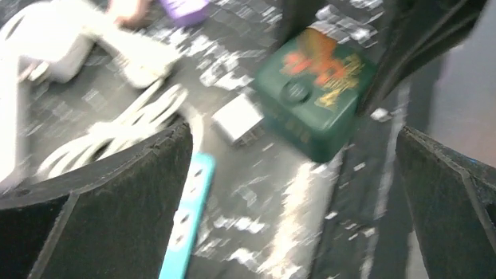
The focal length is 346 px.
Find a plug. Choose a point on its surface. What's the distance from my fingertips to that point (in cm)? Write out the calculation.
Where the fingertips would meet: at (293, 131), depth ≈ 14.9 cm
Plug: at (56, 44), depth ≈ 37.5 cm
Forward = object depth - fingertip depth = 37.5 - 14.9 = 22.6 cm
Right of the fingertips ≈ -26.4 cm
Down from the fingertips ≈ -6.9 cm
Distance = sqrt(forward^2 + right^2 + down^2) = sqrt(22.6^2 + (-26.4)^2 + (-6.9)^2) = 35.4 cm
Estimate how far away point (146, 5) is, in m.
0.461
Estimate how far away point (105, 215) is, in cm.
8.4
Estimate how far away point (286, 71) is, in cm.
18.8
